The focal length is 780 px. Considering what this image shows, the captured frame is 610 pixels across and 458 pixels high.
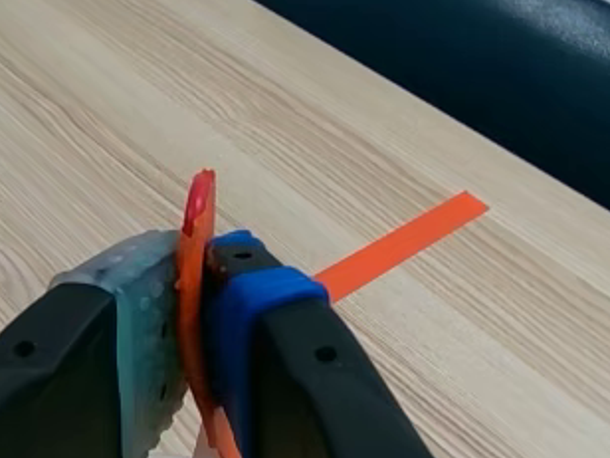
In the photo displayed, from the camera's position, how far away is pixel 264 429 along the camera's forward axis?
10.0cm

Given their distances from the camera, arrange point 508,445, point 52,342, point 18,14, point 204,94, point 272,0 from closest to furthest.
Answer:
point 52,342 → point 508,445 → point 204,94 → point 18,14 → point 272,0

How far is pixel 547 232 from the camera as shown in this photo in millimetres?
456

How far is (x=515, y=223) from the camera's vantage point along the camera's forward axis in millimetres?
458

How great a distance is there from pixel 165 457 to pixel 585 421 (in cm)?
18.8

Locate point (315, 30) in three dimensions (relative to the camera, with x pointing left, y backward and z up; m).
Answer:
(-0.008, -0.629, 0.159)

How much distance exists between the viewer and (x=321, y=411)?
7.8cm

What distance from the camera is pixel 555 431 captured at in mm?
343

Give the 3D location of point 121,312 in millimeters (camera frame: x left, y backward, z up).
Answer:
(24, -101, -11)

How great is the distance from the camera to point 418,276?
1.338 feet

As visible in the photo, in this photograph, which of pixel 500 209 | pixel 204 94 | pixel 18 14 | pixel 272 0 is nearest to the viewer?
pixel 500 209

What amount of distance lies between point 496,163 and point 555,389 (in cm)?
18.3

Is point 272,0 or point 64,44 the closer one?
point 64,44

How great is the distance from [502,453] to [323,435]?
27.7 centimetres

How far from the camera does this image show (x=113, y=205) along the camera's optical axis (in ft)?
1.37

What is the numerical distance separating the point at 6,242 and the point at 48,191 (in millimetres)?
46

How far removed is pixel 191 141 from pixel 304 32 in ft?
0.60

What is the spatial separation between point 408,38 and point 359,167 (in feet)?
0.54

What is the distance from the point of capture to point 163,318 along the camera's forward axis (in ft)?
0.38

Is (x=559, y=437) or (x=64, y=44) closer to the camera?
(x=559, y=437)

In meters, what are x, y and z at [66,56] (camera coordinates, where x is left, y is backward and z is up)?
(0.165, -0.530, 0.119)

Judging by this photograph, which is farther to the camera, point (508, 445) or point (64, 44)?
point (64, 44)

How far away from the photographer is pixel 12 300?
35.4 centimetres
